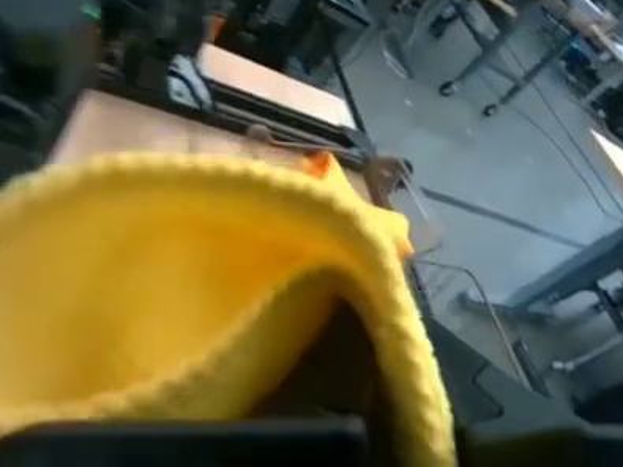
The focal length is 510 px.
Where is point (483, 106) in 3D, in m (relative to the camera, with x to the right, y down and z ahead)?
(1.427, -1.053, 4.145)

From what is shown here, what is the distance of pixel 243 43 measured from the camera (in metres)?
2.316

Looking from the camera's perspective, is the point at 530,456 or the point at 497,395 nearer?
the point at 530,456

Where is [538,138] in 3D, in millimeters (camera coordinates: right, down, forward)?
(2049, -861, 4487)

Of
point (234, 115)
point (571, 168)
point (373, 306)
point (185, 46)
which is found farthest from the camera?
point (571, 168)

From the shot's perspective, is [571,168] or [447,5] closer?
[447,5]

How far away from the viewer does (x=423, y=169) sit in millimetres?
2906

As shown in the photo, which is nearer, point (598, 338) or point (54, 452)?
point (54, 452)

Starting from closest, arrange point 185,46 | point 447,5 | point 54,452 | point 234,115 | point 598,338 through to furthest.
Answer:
point 54,452 → point 185,46 → point 234,115 → point 598,338 → point 447,5

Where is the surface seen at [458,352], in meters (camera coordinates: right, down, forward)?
(0.022, 0.018, 0.076)

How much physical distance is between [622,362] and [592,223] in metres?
1.752

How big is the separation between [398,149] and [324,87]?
1.781ft

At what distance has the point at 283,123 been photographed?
74.6 cm

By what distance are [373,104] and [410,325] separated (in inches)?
120.64

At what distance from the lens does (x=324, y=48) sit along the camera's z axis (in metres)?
2.375

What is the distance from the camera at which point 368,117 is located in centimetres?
288.8

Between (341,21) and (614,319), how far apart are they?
80.64 inches

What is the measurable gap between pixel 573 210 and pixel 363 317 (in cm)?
439.5

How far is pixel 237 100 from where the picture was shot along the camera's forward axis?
70.5cm

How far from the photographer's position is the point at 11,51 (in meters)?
0.225

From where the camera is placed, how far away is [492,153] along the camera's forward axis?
3660 mm

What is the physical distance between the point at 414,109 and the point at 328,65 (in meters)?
1.004

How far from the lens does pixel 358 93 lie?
299.3 centimetres
